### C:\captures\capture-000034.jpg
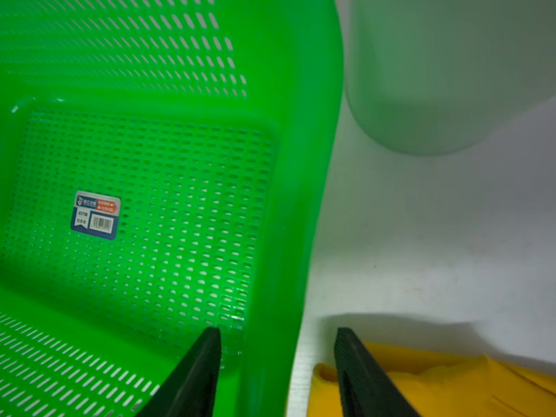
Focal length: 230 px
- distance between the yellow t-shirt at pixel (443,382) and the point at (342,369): 7 centimetres
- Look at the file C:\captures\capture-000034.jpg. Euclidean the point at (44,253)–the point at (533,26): 34 centimetres
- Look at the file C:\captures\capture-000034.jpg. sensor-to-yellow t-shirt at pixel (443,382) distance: 12 centimetres
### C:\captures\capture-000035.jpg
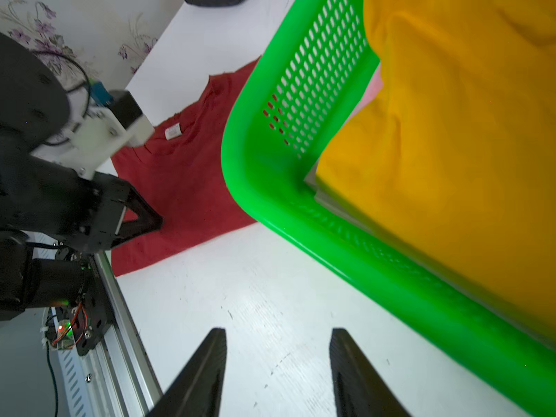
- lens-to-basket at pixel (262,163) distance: 19 centimetres
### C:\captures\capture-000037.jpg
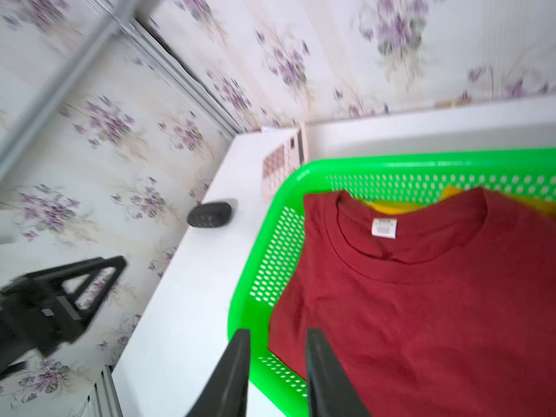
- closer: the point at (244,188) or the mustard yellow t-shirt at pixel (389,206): the mustard yellow t-shirt at pixel (389,206)
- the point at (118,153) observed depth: 58 centimetres
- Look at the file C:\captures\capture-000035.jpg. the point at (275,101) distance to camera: 19 centimetres
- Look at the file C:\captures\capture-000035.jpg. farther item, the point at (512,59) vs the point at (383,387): the point at (512,59)
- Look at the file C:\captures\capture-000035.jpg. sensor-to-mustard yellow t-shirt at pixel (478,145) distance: 14 centimetres
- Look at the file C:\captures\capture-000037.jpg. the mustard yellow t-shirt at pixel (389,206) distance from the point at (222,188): 46 centimetres
